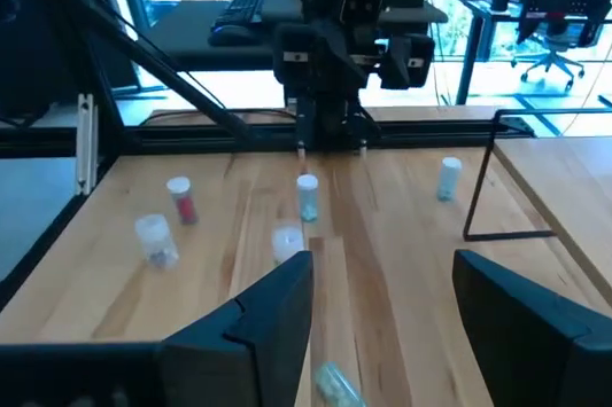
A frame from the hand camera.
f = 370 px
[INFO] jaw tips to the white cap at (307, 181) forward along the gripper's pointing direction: 36 cm
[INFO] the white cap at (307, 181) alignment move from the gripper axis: 7 cm left, 9 cm down
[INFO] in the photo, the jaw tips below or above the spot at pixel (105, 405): above
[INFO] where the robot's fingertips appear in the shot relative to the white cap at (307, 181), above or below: below
